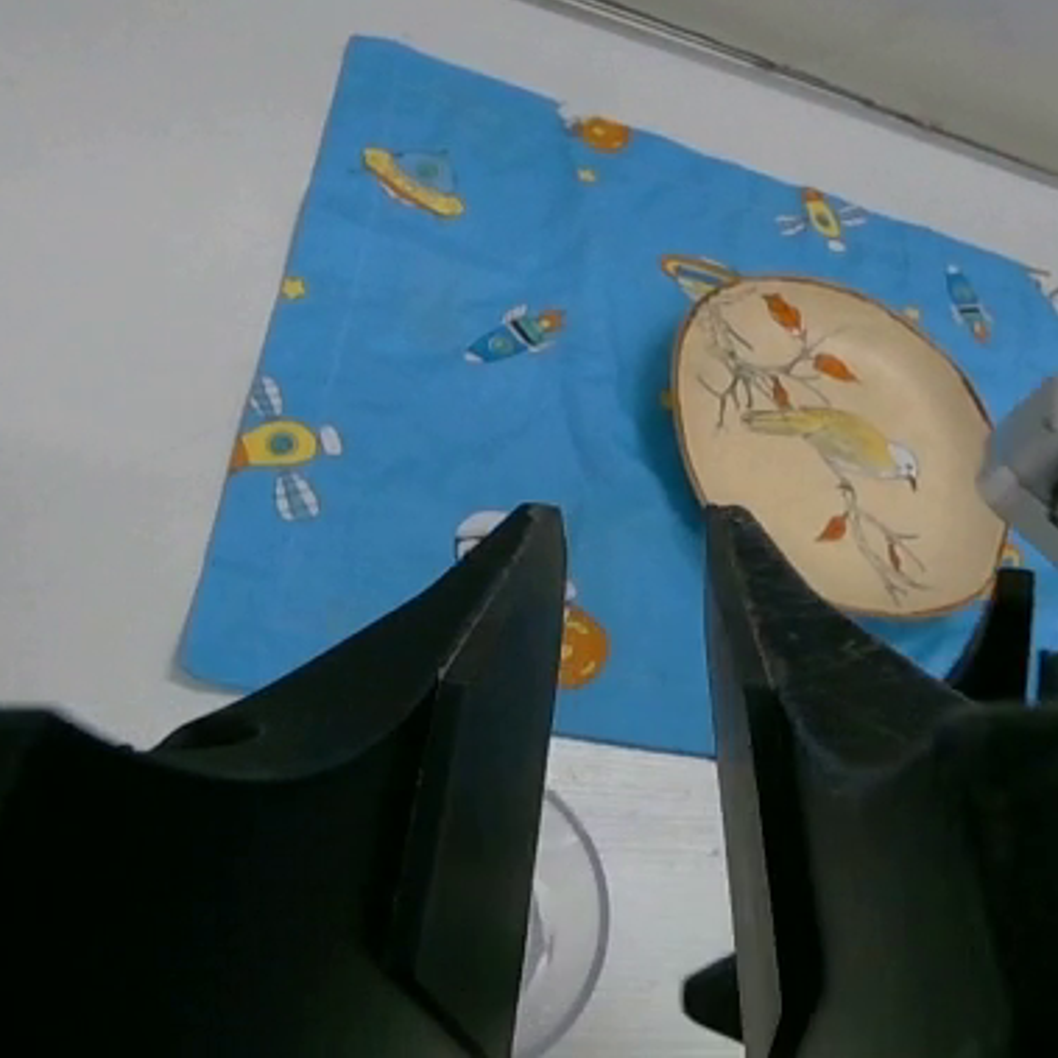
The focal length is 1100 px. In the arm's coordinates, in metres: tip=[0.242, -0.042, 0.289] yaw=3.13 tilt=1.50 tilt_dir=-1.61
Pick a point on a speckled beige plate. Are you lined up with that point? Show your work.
Speckled beige plate: pixel (824, 417)
Going straight down, the gripper lands at: (312, 897)
Offset right in the picture ≈ 0.217 m
Offset up in the picture ≈ 0.248 m
Picture right, in the arm's axes = (cos(yaw), sin(yaw)) = (cos(3.13), sin(3.13)) = (-1.000, 0.012)
Picture up, in the arm's axes = (-sin(yaw), cos(yaw)) = (-0.012, -1.000)
Move = offset right * picture right + offset up * picture up = 0.217 * (-1.000, 0.012) + 0.248 * (-0.012, -1.000) = (-0.220, -0.245) m
New position = tip + move = (0.242, -0.042) + (-0.220, -0.245) = (0.022, -0.287) m
Distance to move = sqrt((-0.220)^2 + (-0.245)^2) = 0.329 m
Lined up (within 0.02 m)? 0.329 >= 0.02, so no
